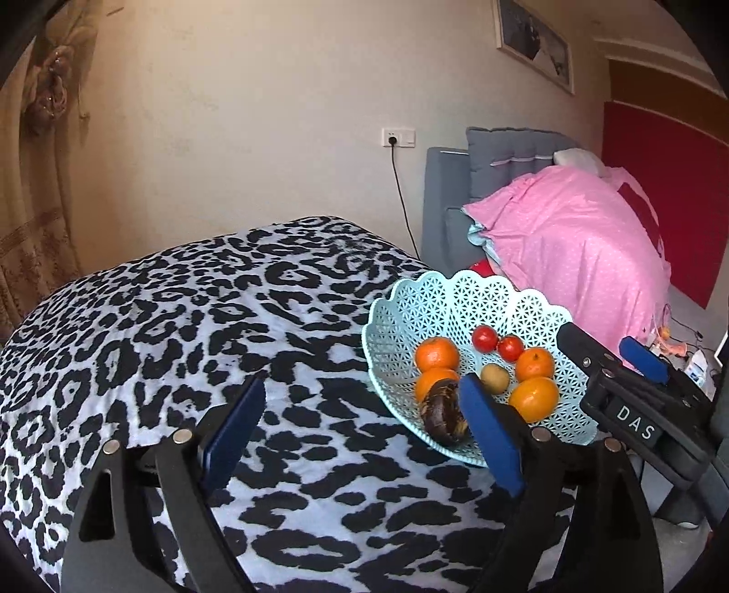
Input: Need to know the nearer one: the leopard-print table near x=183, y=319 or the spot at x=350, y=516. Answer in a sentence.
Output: That would be the spot at x=350, y=516.
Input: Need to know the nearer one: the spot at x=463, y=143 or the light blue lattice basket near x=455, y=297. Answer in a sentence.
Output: That would be the light blue lattice basket near x=455, y=297.
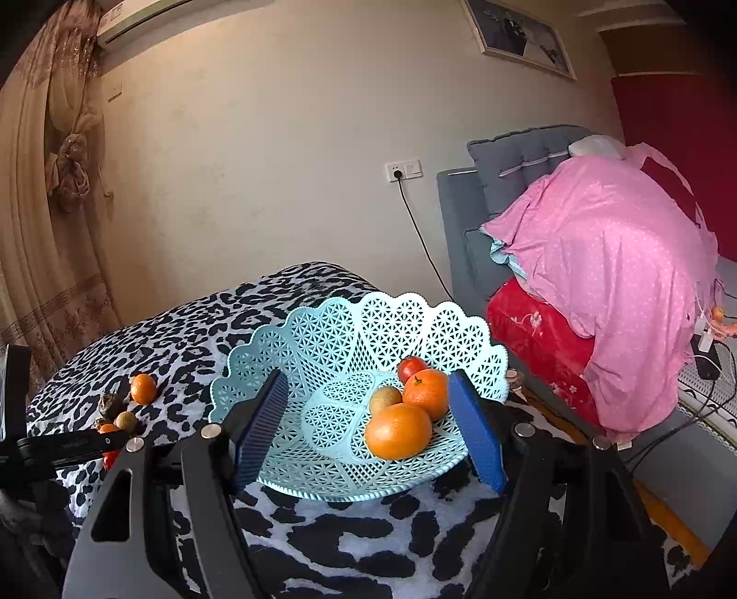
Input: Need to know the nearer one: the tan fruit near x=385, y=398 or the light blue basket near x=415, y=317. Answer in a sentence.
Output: That would be the tan fruit.
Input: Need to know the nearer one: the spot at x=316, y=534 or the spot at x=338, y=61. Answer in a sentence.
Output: That would be the spot at x=316, y=534.
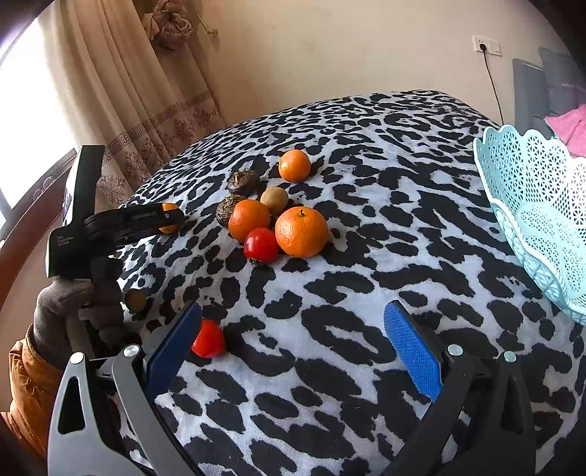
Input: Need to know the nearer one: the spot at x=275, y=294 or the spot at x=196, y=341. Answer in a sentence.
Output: That would be the spot at x=196, y=341.
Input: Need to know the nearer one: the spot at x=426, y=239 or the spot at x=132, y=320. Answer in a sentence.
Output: That would be the spot at x=426, y=239.
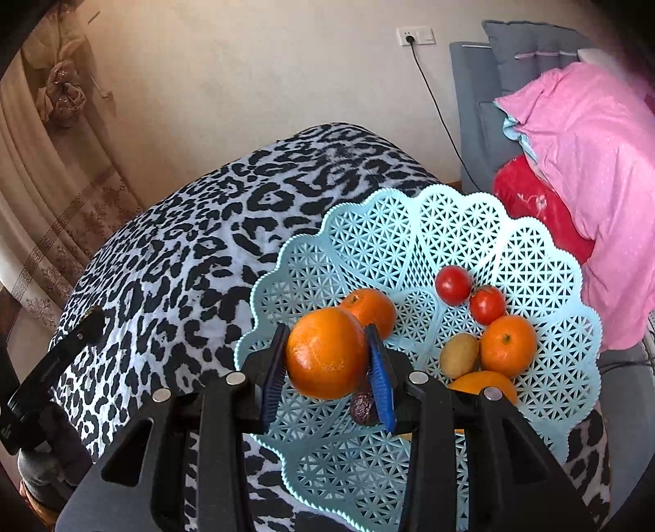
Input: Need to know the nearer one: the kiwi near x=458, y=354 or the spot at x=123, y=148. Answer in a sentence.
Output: That would be the kiwi near x=458, y=354.
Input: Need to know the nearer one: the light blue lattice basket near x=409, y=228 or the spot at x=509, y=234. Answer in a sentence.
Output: That would be the spot at x=509, y=234.
